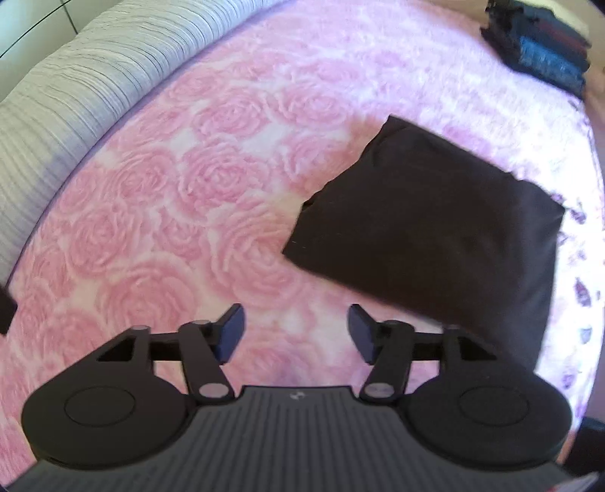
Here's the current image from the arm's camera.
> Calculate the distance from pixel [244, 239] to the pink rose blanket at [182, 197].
0.114 m
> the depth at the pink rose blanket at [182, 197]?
0.346 m
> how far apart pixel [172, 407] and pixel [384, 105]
0.456 m
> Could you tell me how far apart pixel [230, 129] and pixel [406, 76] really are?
0.333 m
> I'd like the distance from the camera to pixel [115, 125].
0.435 m
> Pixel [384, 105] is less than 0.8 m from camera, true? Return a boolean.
true
